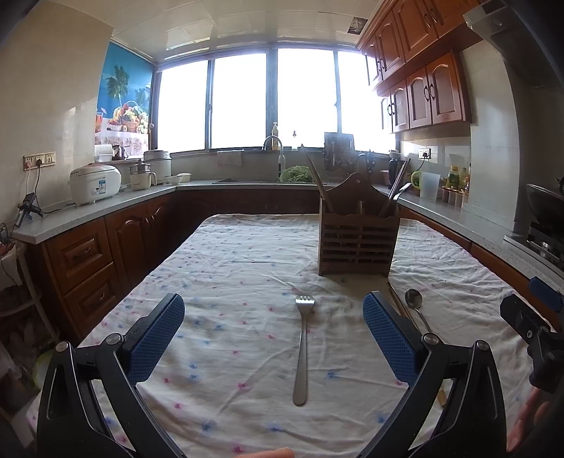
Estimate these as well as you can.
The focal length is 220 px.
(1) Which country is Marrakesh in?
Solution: Marrakesh is in Morocco.
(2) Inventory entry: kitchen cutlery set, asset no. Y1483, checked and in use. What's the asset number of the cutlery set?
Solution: The cutlery set's asset number is Y1483.
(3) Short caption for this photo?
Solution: Robot grippers facing a kitchen table
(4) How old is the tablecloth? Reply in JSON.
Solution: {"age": null, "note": "can't tell from the photo"}
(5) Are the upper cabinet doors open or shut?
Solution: The upper cabinet doors are shut.
(6) Say the depth of the surface at (x=448, y=271). [cm]
Solution: That's 35.5 cm.
(7) Can you tell me which is farther away, the point near (x=94, y=183) or the surface at (x=116, y=187)?
Solution: The surface at (x=116, y=187), I'd say.
